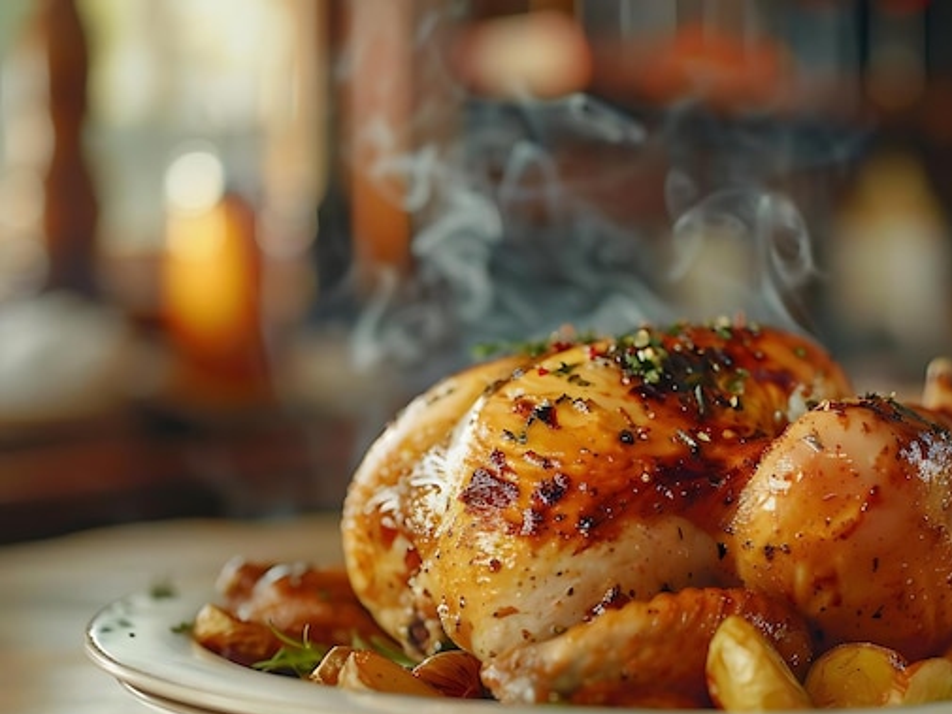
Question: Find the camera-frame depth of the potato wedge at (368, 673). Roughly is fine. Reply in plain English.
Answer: Approximately 68 cm.

